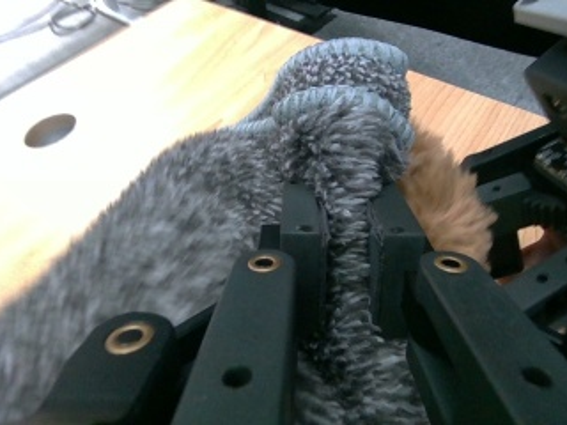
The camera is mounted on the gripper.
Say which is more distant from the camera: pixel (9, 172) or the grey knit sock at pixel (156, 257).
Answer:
pixel (9, 172)
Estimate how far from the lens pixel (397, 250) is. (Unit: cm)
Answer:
8.1 cm
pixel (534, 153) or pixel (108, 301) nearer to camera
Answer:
pixel (108, 301)
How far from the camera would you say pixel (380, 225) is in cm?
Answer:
8.5 cm
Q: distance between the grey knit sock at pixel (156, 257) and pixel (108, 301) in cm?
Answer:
1.6 cm
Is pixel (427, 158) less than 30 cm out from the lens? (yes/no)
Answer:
yes
